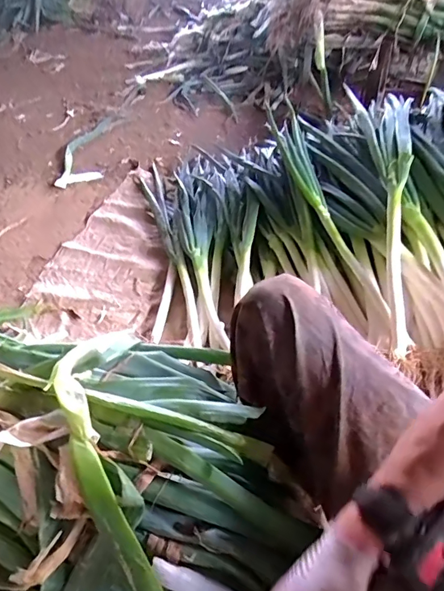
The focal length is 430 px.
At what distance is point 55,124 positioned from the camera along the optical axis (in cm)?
199.8

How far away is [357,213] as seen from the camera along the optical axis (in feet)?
3.267

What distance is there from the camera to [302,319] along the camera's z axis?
0.508 metres

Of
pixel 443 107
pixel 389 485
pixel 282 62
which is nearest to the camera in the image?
pixel 389 485

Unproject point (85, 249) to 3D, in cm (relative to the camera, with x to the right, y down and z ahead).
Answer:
(-42.9, -14.3, 135.0)

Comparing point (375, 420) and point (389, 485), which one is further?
point (375, 420)

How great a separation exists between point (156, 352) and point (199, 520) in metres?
0.242

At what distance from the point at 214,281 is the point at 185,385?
593 millimetres

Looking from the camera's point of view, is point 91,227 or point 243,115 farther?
point 243,115

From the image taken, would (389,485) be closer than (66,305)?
Yes

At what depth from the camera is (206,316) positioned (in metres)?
1.071

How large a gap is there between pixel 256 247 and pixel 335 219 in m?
0.227

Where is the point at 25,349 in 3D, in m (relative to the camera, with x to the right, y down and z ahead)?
(-0.270, 0.074, 0.592)

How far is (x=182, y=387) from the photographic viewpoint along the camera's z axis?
0.550 metres

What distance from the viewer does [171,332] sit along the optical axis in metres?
1.125

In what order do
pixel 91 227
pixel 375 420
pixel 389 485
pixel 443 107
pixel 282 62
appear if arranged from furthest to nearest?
pixel 282 62, pixel 91 227, pixel 443 107, pixel 375 420, pixel 389 485

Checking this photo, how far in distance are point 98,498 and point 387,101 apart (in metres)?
1.306

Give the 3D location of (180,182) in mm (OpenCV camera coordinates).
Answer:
(-133, -360, 1374)

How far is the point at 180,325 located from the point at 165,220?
0.422 meters

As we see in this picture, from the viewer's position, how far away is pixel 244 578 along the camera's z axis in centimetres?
44.6

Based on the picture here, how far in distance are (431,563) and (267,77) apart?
2.446 meters

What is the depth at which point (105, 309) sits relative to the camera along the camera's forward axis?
1.176 metres

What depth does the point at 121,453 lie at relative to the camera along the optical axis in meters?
0.479
